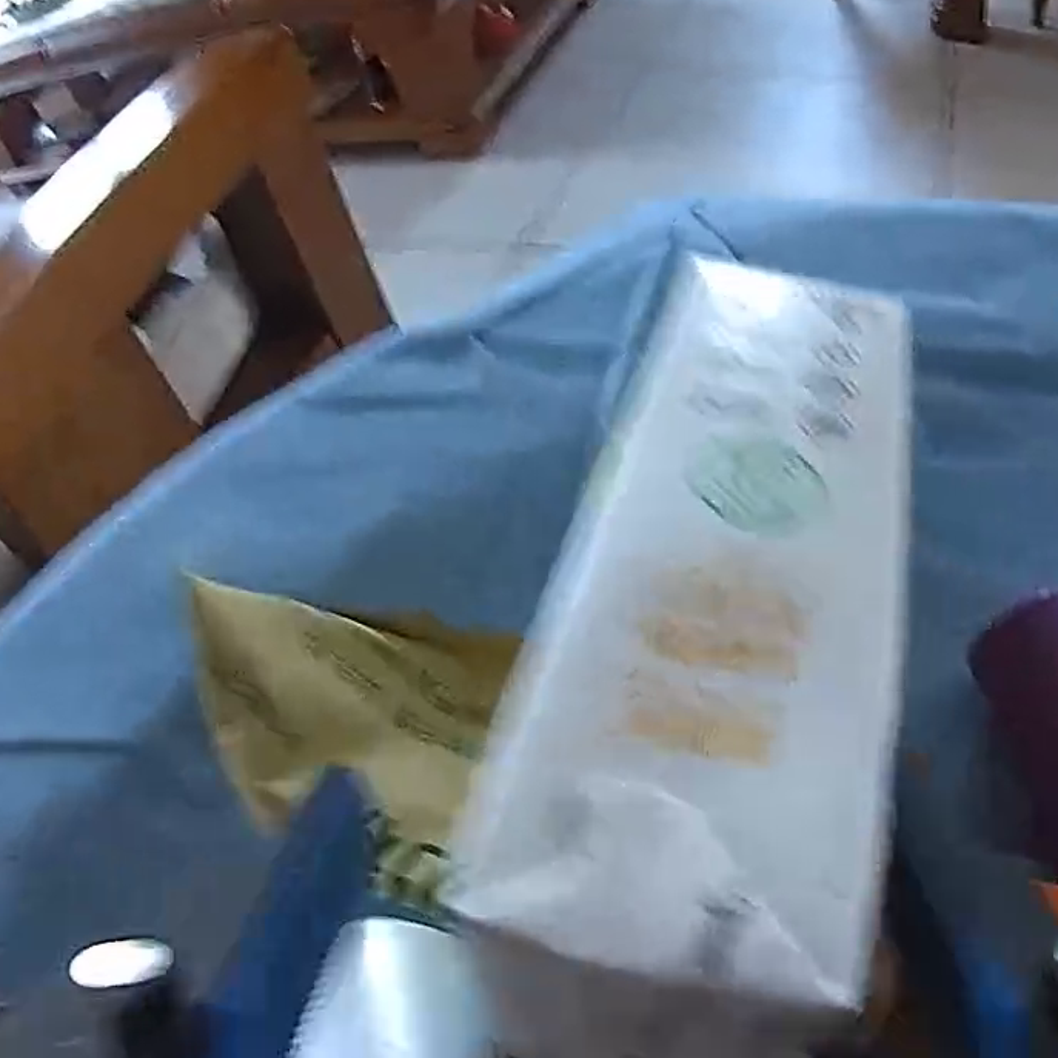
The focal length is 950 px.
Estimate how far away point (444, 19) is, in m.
1.474
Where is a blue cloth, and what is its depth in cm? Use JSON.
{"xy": [31, 818], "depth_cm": 16.1}
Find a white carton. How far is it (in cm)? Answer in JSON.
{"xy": [673, 840], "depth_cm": 8.5}
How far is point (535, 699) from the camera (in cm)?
9.7
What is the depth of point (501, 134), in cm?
168.2
